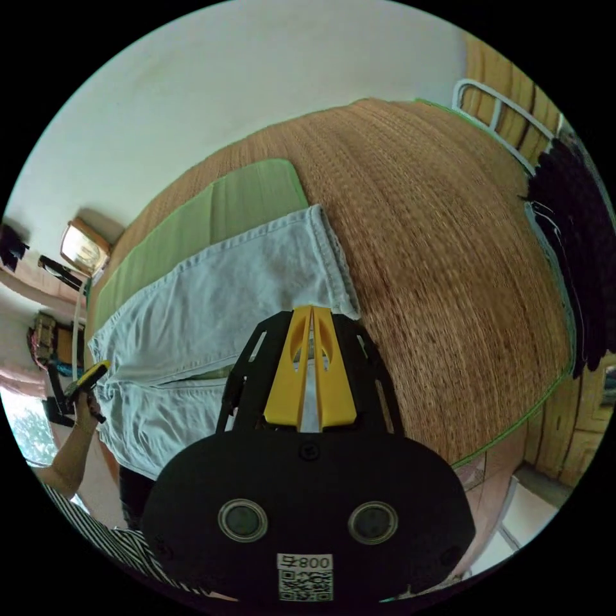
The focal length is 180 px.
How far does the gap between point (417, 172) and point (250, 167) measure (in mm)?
437

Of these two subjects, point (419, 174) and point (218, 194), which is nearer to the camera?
point (419, 174)

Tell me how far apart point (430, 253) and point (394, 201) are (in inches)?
4.81

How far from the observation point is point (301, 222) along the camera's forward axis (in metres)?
0.30

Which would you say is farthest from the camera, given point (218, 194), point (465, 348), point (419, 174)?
point (218, 194)

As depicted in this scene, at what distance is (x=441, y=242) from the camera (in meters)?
0.24

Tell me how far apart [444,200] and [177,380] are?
653 mm

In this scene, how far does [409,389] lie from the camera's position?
0.21 m

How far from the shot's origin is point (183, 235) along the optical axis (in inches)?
15.63

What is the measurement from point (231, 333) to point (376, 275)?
10.03 inches

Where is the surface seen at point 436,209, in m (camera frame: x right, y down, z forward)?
(0.235, -0.194, 0.252)

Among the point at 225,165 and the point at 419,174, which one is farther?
the point at 225,165

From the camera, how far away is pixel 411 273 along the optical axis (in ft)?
0.80

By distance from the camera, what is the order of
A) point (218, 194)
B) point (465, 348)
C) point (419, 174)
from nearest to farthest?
point (465, 348) < point (419, 174) < point (218, 194)

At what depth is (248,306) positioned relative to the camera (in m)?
0.29

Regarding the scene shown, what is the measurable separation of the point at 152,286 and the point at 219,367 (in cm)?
34.8

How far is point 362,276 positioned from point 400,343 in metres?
0.11

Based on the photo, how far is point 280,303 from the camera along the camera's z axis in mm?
278

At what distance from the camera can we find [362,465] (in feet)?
0.13

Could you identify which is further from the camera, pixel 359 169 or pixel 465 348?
pixel 359 169

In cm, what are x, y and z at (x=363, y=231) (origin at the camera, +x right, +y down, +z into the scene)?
(9.0, -13.7, 27.6)

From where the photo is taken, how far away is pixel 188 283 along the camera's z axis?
34.4 cm

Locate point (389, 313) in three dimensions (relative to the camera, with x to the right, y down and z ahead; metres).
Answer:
(0.113, 0.000, 0.239)
